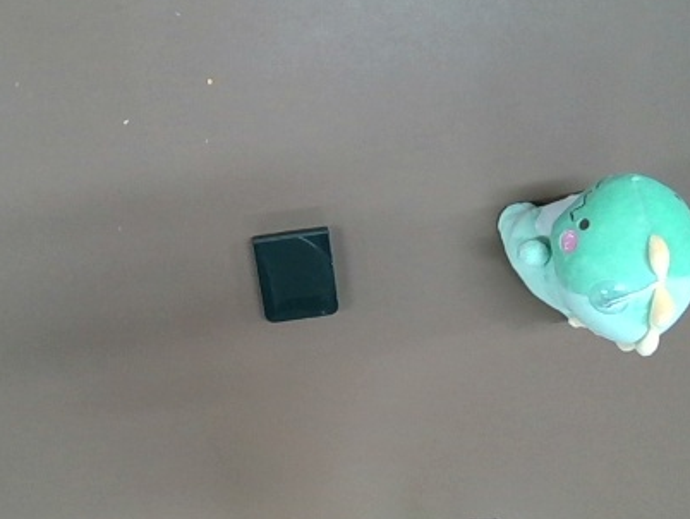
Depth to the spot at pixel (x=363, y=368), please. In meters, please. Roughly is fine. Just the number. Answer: 0.66
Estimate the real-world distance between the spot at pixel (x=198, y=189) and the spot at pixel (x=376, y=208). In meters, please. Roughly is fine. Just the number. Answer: 0.16
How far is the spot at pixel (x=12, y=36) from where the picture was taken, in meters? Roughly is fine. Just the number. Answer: 0.56
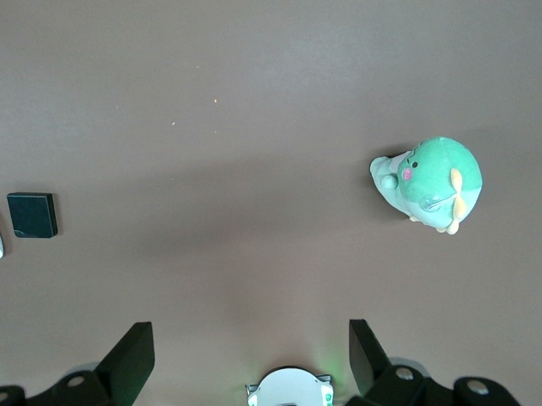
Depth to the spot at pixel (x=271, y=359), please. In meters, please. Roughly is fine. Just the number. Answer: 0.71
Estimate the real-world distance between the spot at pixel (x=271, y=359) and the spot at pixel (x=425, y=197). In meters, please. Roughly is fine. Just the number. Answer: 0.48
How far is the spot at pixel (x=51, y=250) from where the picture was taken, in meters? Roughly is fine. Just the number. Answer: 0.64
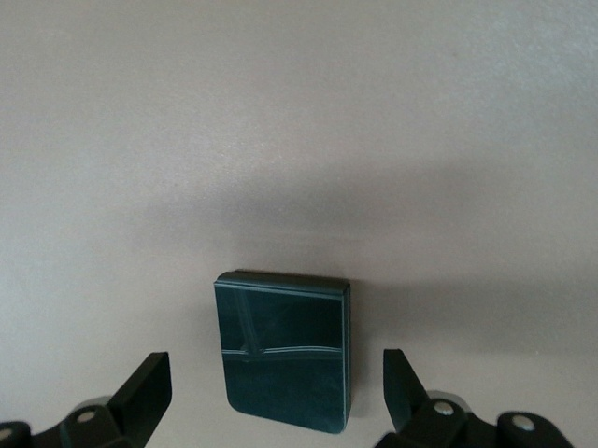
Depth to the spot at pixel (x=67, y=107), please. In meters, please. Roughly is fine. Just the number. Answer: 0.22
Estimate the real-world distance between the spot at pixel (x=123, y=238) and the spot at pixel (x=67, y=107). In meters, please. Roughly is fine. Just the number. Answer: 0.09
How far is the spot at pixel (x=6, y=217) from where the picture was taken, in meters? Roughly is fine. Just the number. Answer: 0.27
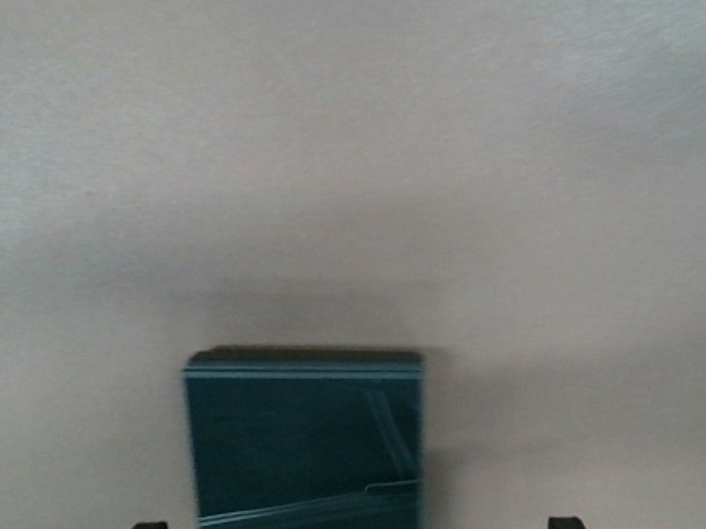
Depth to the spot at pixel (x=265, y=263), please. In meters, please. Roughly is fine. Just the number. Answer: 0.20
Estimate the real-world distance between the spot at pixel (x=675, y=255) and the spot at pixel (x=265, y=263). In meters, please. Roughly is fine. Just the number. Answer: 0.12
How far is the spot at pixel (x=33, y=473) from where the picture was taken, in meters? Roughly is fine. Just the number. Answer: 0.22
